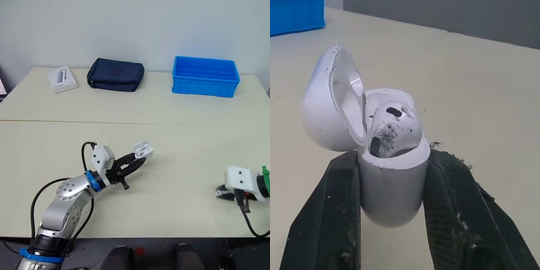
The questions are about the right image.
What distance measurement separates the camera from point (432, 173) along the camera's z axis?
0.258ft

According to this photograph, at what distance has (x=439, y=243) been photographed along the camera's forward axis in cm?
7.3

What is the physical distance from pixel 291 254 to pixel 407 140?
3.8 centimetres

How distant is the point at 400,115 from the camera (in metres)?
0.078

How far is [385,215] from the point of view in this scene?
8.3 cm

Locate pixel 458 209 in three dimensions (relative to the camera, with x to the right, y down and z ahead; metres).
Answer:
(0.011, 0.016, 0.066)

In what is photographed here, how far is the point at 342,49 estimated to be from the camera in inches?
3.48

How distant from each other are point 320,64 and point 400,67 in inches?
13.36

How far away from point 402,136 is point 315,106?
0.075ft

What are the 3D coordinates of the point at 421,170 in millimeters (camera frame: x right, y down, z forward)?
(4, 9, 78)

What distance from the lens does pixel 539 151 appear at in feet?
0.869

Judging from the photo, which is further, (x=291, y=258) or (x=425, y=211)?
(x=425, y=211)

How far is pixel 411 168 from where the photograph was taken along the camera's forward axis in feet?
0.246

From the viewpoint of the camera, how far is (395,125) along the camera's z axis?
3.00 inches

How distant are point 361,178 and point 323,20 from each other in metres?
0.557

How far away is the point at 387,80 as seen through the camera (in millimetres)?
368

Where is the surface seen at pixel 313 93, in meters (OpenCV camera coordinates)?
(-0.023, -0.010, 0.072)
